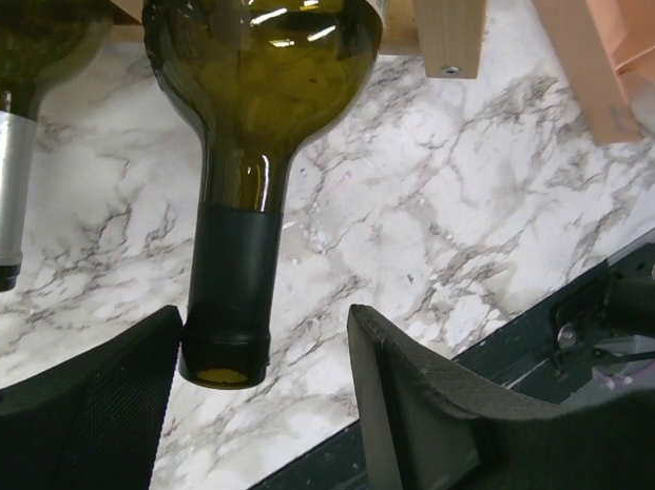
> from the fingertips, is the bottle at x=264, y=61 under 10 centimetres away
yes
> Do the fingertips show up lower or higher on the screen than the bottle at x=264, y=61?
lower
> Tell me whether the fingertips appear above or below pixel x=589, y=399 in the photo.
above
